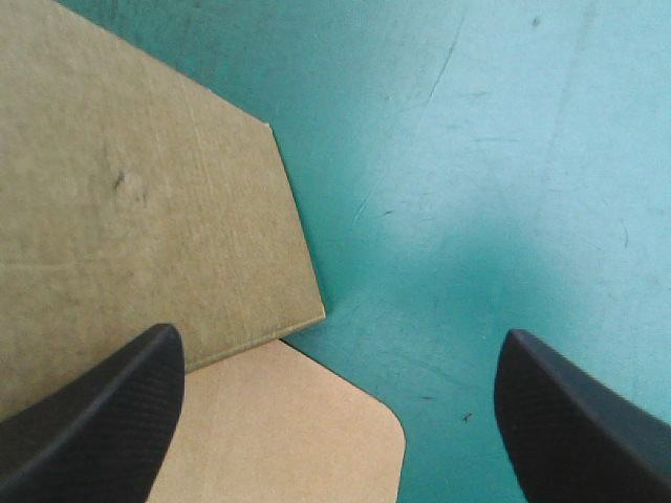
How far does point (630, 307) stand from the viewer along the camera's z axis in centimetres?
21.8

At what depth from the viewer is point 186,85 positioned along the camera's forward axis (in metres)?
0.190

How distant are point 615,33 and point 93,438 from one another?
0.238 metres

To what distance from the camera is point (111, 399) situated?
0.087 metres

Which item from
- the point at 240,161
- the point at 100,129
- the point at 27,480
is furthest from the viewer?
the point at 240,161

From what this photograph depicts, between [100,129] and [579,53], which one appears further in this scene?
[579,53]

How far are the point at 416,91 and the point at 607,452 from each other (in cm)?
19.4

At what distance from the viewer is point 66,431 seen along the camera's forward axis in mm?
75

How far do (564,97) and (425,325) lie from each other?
11.8 centimetres

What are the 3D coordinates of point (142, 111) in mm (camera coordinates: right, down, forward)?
(-58, -35, 158)

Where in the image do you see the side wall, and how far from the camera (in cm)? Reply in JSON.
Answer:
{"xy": [137, 190], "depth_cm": 14.5}

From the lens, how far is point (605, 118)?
221mm

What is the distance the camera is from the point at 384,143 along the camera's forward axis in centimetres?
24.9

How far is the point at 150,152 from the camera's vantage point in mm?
156

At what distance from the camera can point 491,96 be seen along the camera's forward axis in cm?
23.5

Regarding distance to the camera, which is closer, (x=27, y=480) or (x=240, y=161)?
(x=27, y=480)

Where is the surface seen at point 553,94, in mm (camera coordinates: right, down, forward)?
(95, -58, 227)

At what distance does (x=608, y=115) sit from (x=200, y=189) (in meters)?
0.171
